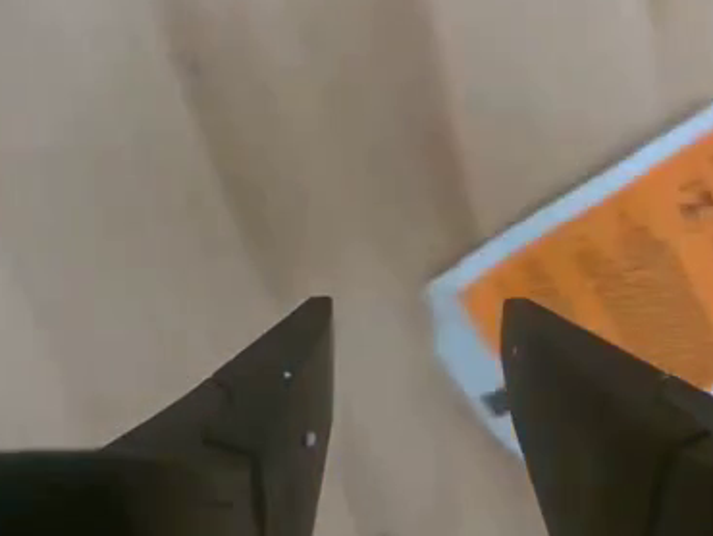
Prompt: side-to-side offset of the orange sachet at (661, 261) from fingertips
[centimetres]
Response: right 5 cm

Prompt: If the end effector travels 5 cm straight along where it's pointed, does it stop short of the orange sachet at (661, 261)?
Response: nope

